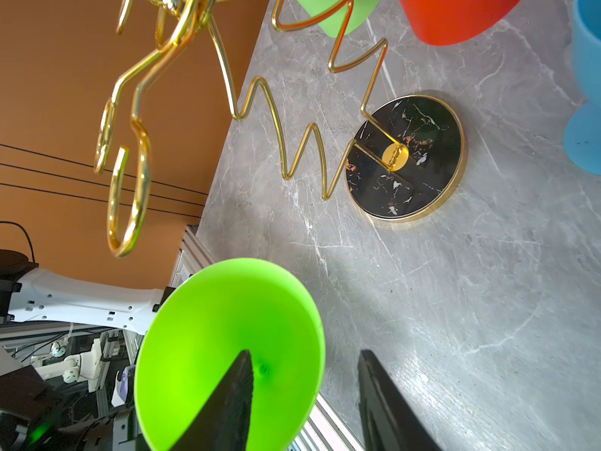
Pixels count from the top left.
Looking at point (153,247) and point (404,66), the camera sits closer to point (404,66).
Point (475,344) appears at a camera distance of 26.2 cm.
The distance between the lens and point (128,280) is 73.8 cm.
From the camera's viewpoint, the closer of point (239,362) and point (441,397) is point (239,362).
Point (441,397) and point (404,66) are 39.6 cm apart.
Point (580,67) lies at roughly 13.6 cm from the camera.
